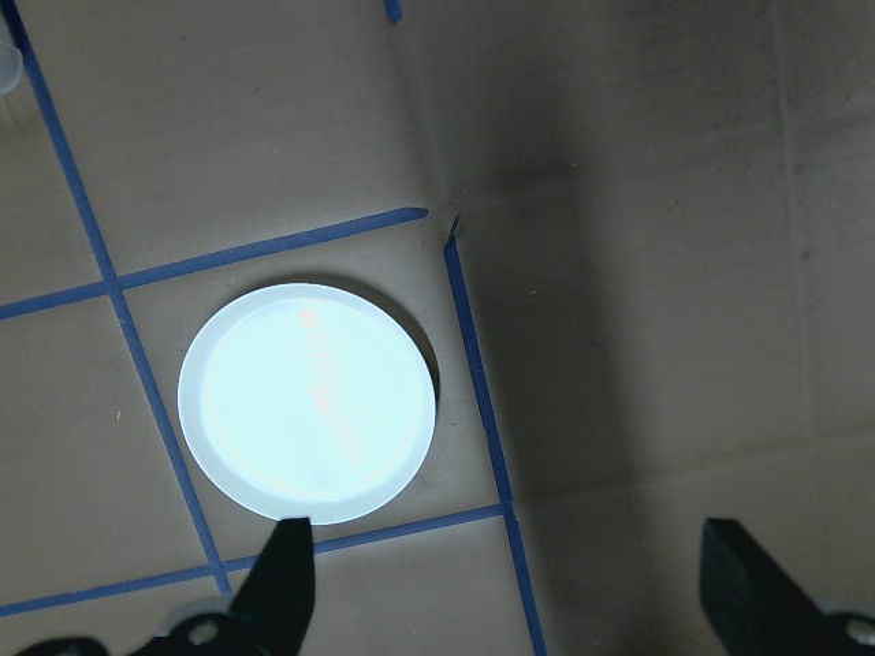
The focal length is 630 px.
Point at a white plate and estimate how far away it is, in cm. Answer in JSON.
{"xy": [308, 390], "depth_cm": 46.1}
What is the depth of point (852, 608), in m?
0.503
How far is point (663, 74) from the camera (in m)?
0.410
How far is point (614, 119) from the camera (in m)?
0.417
